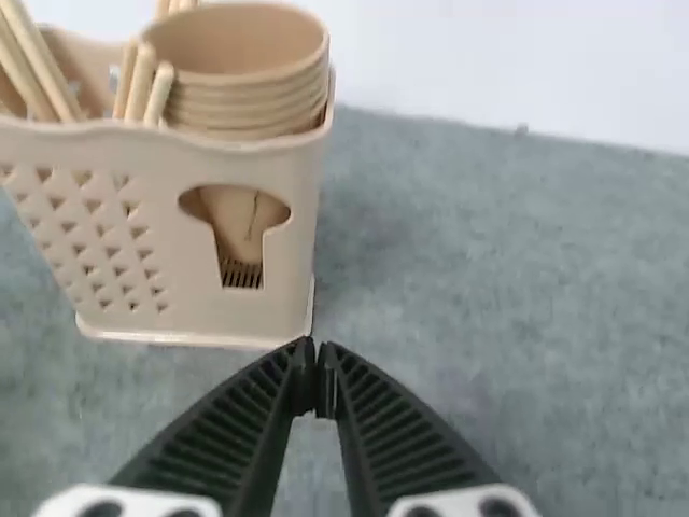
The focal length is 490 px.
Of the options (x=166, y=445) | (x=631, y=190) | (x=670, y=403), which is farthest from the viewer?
(x=631, y=190)

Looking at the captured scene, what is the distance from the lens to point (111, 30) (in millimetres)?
483

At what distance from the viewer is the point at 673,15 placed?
43.4 cm

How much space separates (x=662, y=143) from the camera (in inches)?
20.43

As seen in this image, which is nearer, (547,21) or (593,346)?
(593,346)

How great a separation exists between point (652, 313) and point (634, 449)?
11.0cm

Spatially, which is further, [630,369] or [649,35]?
[649,35]

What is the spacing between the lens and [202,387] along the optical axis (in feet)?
0.949

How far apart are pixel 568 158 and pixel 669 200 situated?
91mm

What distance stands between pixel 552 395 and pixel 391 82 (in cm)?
33.9

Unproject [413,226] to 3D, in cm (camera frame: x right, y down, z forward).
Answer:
(5.8, -2.2, 38.0)

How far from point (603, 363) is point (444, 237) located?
135mm

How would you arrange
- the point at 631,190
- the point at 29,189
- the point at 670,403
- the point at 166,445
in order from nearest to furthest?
the point at 166,445 → the point at 29,189 → the point at 670,403 → the point at 631,190

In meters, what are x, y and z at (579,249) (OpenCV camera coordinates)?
(0.184, -0.004, 0.377)

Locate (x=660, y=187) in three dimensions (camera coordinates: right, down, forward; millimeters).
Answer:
(289, -60, 443)

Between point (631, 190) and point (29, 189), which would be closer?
point (29, 189)

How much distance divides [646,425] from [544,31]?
0.346m

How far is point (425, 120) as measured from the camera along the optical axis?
1.589 feet

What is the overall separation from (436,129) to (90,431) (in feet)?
1.240

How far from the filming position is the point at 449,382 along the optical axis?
29.2cm

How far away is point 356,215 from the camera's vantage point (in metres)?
0.386

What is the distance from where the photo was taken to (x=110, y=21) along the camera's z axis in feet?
1.561

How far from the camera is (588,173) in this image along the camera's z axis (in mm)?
447
